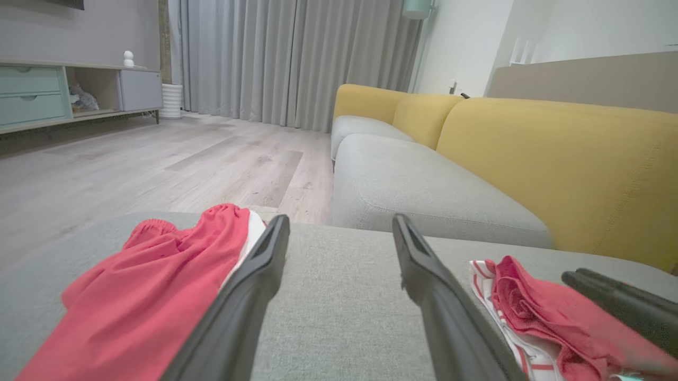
The camera's distance to the point at (412, 139) comes out to 181 centimeters.
From the camera's viewpoint, the farther of the point at (621, 86) and the point at (215, 136) is the point at (215, 136).
The point at (502, 196) is at a depth of 83 centimeters.
The distance between the lens and the point at (357, 138) is 140 centimeters.
The depth of the point at (218, 184) is 140 centimeters.
The point at (215, 136) and the point at (357, 138) are 162 centimeters apart.
